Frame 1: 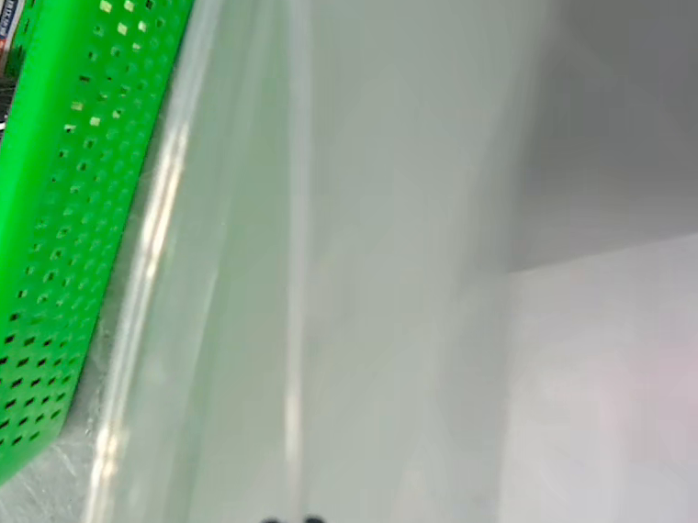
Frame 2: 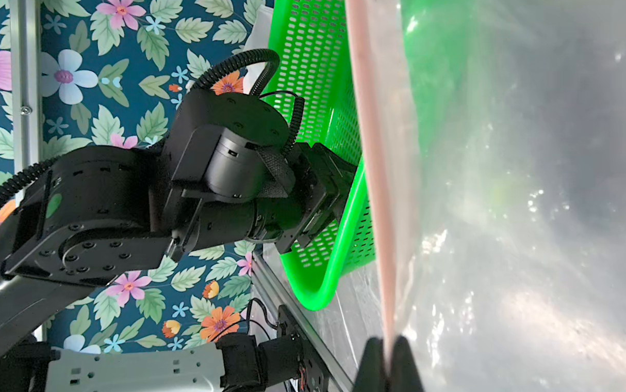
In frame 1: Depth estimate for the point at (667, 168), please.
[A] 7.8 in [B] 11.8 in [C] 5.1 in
A
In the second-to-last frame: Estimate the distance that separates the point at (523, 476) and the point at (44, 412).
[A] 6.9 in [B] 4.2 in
A
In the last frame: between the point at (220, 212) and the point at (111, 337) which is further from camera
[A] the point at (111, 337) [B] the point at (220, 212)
A
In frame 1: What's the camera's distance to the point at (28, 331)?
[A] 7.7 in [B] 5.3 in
A
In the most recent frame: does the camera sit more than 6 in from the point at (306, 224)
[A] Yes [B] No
A
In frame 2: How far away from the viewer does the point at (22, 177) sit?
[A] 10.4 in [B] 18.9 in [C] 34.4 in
A
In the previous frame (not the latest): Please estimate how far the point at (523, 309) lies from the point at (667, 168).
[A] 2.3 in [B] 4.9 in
A
